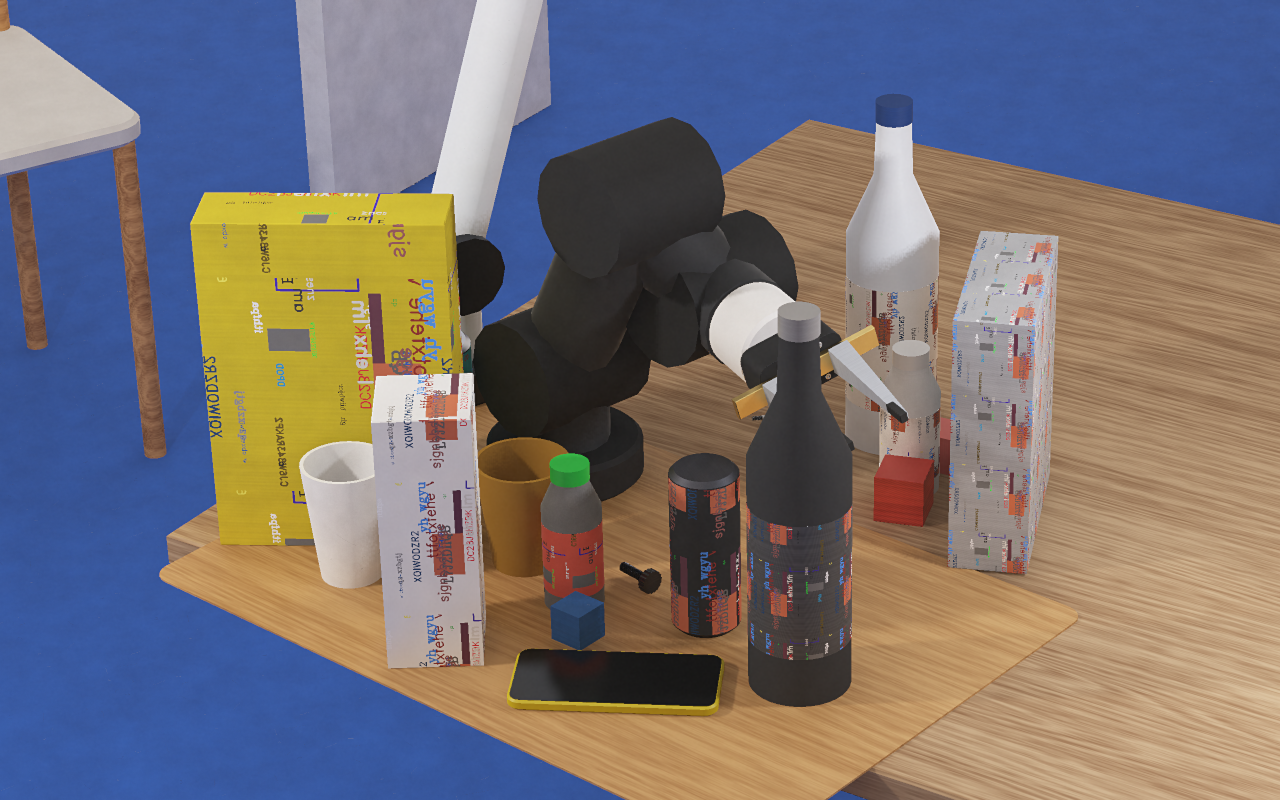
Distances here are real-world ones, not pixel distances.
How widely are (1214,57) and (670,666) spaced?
3.136 metres

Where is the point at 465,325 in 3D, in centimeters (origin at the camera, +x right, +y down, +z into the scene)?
(-14.9, -6.3, 282.8)

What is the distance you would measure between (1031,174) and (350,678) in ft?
3.318

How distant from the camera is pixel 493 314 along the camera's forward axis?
4.573m

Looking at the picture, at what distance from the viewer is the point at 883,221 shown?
105.00 inches

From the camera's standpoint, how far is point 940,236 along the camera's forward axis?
3.138 metres

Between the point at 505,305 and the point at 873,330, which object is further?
the point at 505,305

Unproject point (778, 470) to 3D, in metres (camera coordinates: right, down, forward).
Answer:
(0.097, 0.049, 2.329)

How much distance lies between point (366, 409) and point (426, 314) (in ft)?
0.319

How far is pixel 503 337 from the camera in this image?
264.9 centimetres

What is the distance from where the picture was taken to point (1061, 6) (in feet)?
18.304

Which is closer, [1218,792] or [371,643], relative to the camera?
[1218,792]

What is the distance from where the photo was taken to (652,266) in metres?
2.553

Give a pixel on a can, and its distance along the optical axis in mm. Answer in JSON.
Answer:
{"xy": [705, 545], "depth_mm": 2458}

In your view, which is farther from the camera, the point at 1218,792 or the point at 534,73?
the point at 534,73

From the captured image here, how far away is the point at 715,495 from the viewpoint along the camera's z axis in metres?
2.440

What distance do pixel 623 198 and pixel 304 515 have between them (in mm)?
377

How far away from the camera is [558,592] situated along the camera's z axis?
2.527 meters

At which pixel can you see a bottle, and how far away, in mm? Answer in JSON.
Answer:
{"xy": [919, 404], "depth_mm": 2645}
